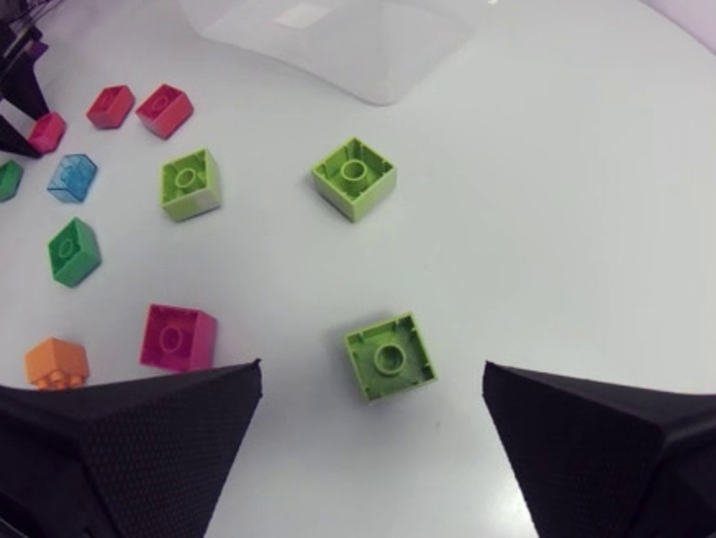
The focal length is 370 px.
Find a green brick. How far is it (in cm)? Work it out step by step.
Location: (394, 368)
Endpoints: (354, 370), (424, 345)
Span in pixels = √((424 - 354)² + (370 - 345)²) = 74 px
True span ≈ 3.2 cm
Depth = focal length · true span / span in pixels = 370 · 3.2 / 74 = 16.0 cm
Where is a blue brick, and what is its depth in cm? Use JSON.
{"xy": [76, 169], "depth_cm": 20.2}
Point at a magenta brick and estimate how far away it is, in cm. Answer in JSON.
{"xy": [179, 328], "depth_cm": 15.9}
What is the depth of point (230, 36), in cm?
25.5
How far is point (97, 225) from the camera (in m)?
0.206
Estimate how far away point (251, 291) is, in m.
0.187
